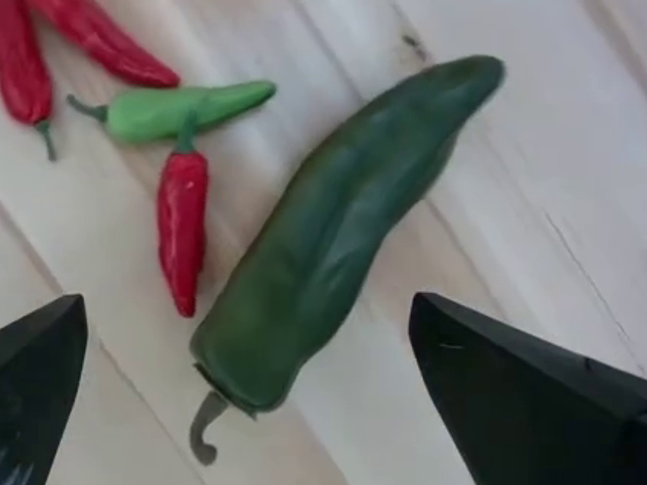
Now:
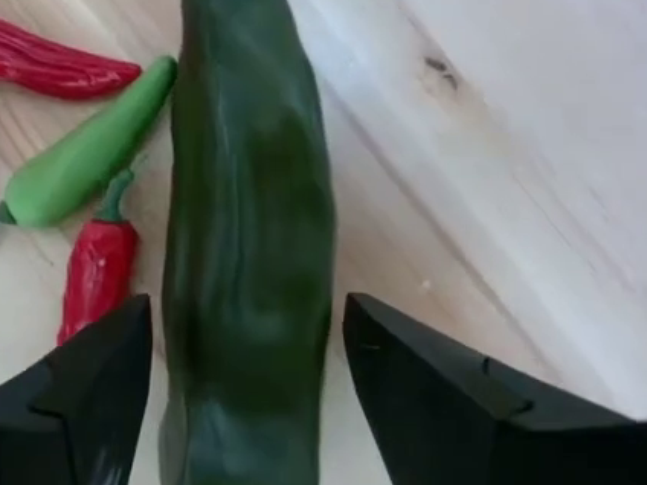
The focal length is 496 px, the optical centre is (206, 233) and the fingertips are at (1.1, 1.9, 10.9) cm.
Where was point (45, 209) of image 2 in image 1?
[138, 127]
